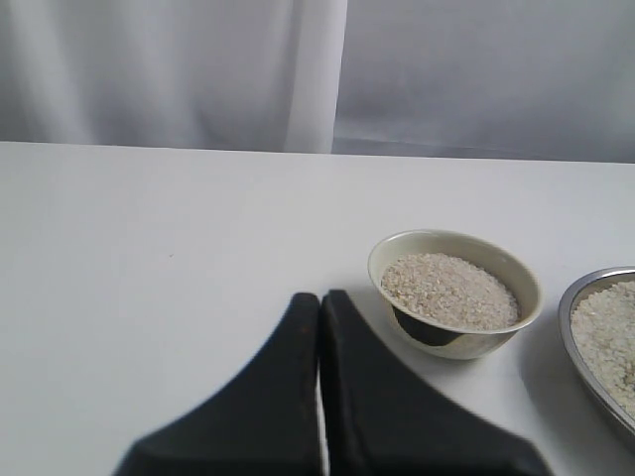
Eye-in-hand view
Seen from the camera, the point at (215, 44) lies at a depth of 24.7 in.
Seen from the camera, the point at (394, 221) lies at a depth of 20.5 in.
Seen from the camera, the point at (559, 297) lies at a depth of 16.6 in.
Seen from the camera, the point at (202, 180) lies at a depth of 22.6 in.
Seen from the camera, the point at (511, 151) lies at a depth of 30.0 in.
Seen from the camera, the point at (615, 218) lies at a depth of 21.5 in.
